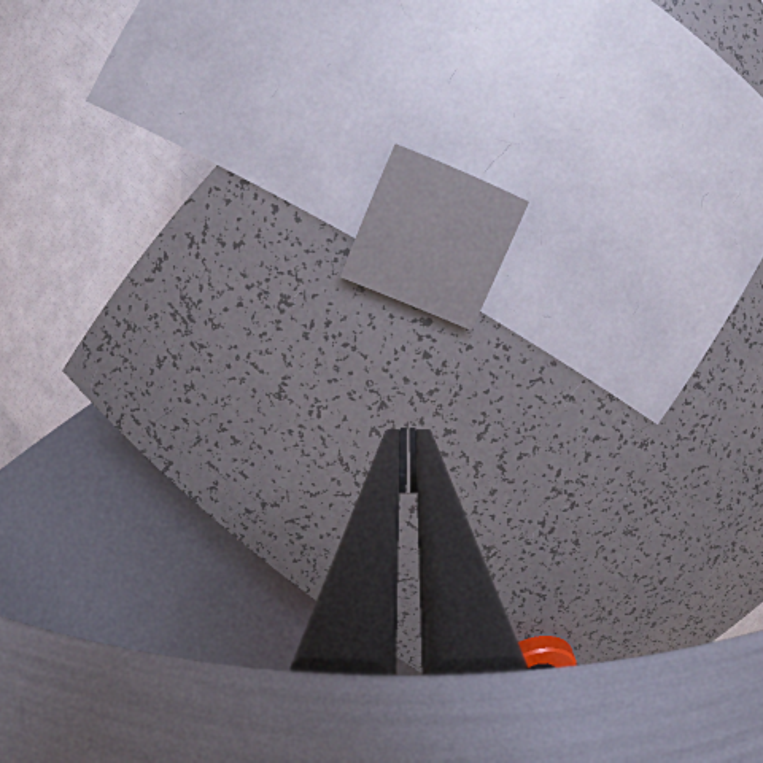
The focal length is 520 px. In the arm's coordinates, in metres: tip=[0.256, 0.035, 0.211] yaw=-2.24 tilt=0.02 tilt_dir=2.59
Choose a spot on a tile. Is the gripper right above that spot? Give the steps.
Tile: pixel (434, 237)
Where the gripper would land: (407, 304)
Error right in the image: about 0.020 m
Error up in the image: about 0.052 m
Image right, in the arm's axes = (cos(yaw), sin(yaw)) = (cos(-2.24), sin(-2.24)) = (-0.620, -0.784)
Image up, in the arm's axes = (-sin(yaw), cos(yaw)) = (0.784, -0.620)
Move = error right * image right + error up * image up = 0.020 * (-0.620, -0.784) + 0.052 * (0.784, -0.620) = (0.028, -0.048) m
New position = tip + move = (0.256, 0.035) + (0.028, -0.048) = (0.284, -0.013) m
Length of the move = sqrt(0.028^2 + (-0.048)^2) = 0.056 m
Lined up (within 0.02 m)? 0.056 >= 0.02, so no
